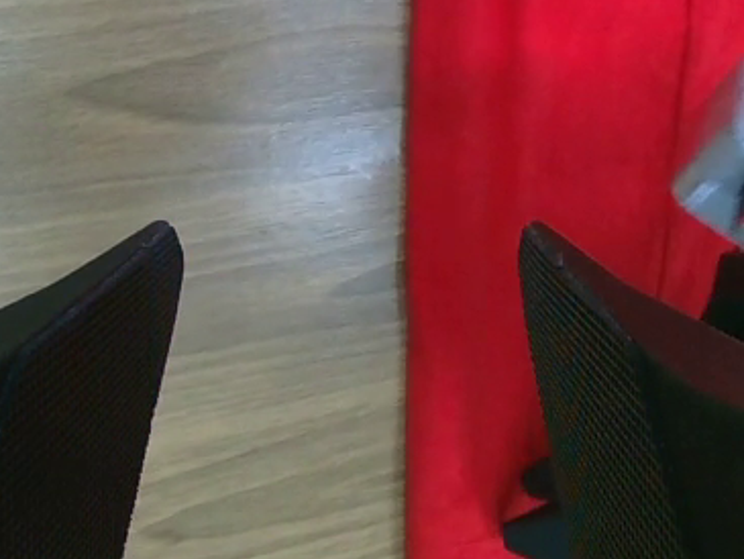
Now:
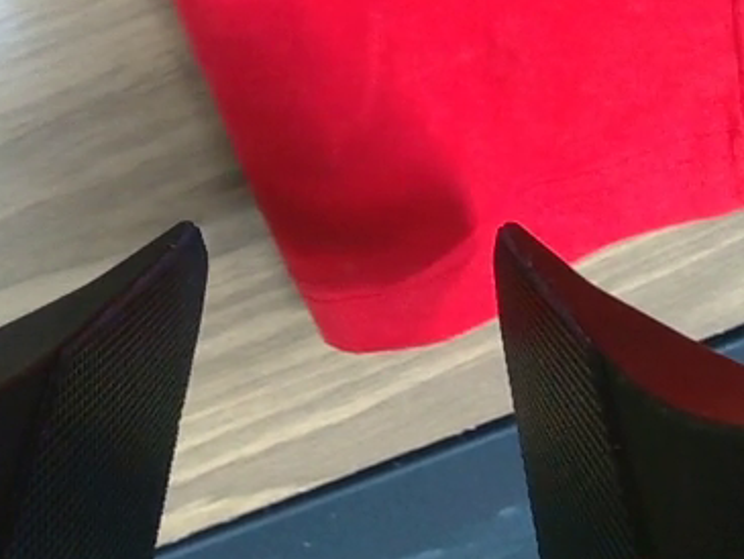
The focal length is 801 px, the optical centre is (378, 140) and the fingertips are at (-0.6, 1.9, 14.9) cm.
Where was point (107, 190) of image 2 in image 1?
[328, 474]
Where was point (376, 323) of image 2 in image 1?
out of view
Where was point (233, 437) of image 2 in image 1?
out of view
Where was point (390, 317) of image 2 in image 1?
out of view
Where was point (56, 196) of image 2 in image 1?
[302, 473]
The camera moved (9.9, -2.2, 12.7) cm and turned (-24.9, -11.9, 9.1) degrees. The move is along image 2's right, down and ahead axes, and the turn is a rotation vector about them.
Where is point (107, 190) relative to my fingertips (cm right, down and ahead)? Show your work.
In image 1: (328, 474)
Lens distortion: small
Without the rotation = (328, 474) rotated by (24.9, 11.9, -9.1) degrees = (518, 101)
Shift in x = 518 − 107 = 411 px
Pixels from centre = 518 − 378 = 140 px
Depth = (focal length × move right − pixels from centre × move ahead) / shift = (801 × 9.9 − 140 × 12.7) / 411 = (7929.9 − 1778) / 411 = 6151.9 / 411 = 15.0 cm
Right of the camera = (x − centre x) × depth / focal length = (107 − 378) × 15.0 / 801 = -5.1 cm
Down from the camera = (y − centre y) × depth / focal length = (190 − 140) × 15.0 / 801 = 0.9 cm
Offset = (right, down, depth) − fingertips = (-5.1, 0.9, 15.0) − (-0.6, 1.9, 14.9) = (-4.5, -1.0, 0.1) cm
Is that point where the fingertips would close? maybe
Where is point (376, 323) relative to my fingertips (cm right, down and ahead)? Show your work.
In image 1: out of view, so can't triangulate
Depth by eye ≈ 16.7 cm
Right of the camera = (x − centre x) × depth / focal length = (376 − 378) × 16.7 / 801 = 0.0 cm
Down from the camera = (y − centre y) × depth / focal length = (323 − 140) × 16.7 / 801 = 3.8 cm
Offset = (right, down, depth) − fingertips = (0.0, 3.8, 16.7) − (-0.6, 1.9, 14.9) = (0.6, 1.9, 1.8) cm
Is that point where the fingertips would close? no
